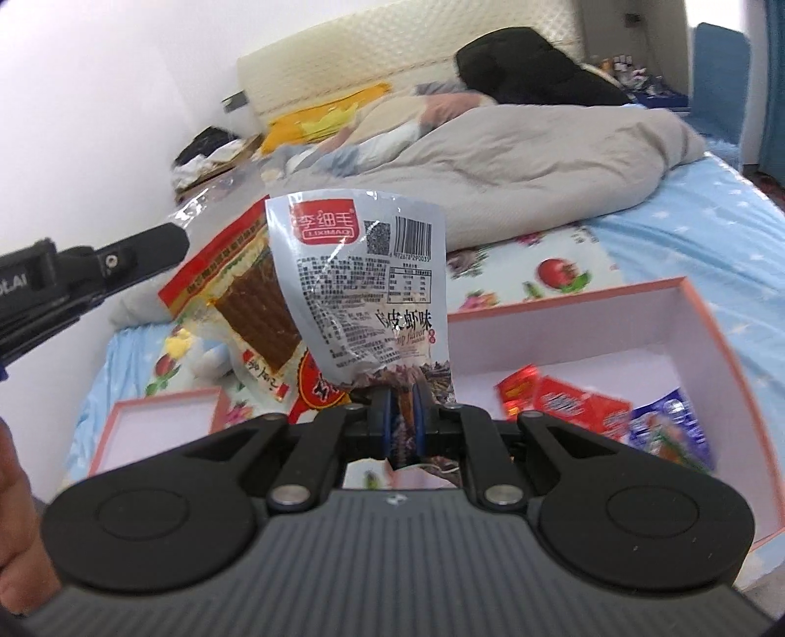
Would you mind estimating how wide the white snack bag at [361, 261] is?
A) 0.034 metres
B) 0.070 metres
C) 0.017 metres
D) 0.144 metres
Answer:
B)
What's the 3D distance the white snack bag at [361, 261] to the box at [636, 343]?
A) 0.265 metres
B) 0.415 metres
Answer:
B)
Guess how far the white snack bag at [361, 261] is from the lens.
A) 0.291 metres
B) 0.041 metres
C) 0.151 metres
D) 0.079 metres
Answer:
C)
